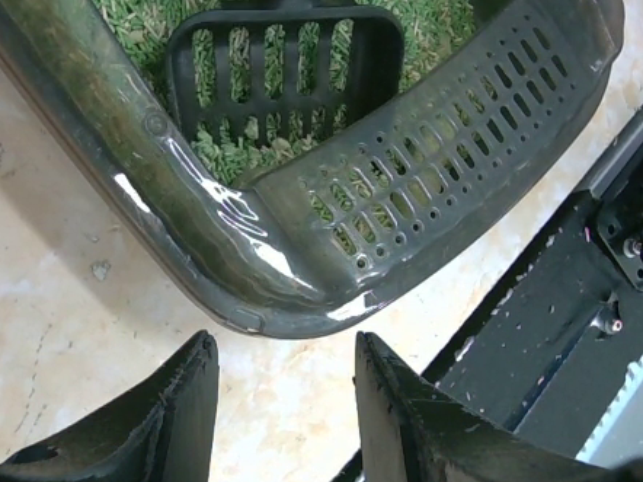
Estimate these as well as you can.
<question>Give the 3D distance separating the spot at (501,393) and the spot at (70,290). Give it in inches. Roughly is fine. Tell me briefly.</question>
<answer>Taking depth into account, the spot at (501,393) and the spot at (70,290) are 10 inches apart.</answer>
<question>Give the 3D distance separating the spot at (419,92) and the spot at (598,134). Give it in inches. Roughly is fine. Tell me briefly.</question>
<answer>Taking depth into account, the spot at (419,92) and the spot at (598,134) are 8 inches apart.</answer>
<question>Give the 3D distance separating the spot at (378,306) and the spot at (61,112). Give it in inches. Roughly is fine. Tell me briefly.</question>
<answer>Taking depth into account, the spot at (378,306) and the spot at (61,112) are 6 inches apart.</answer>
